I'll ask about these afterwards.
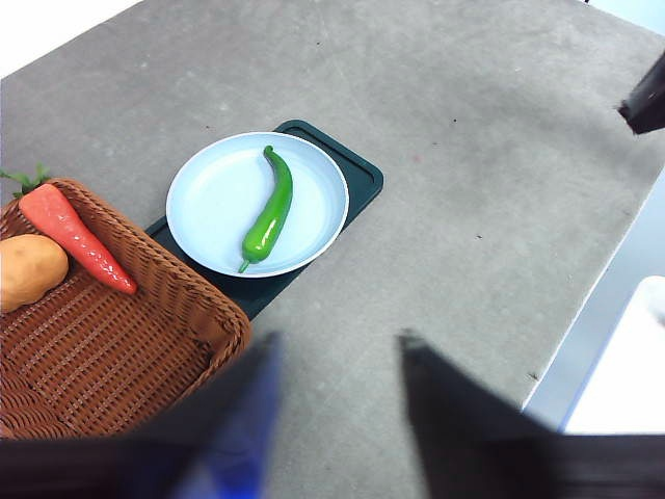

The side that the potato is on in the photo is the left.
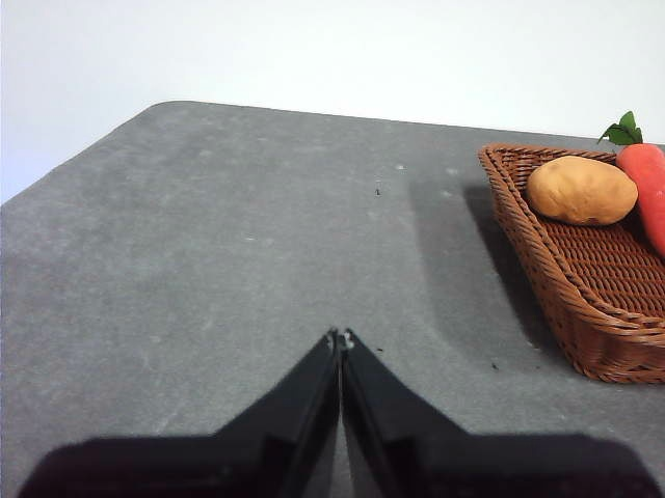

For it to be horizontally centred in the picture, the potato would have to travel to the left.
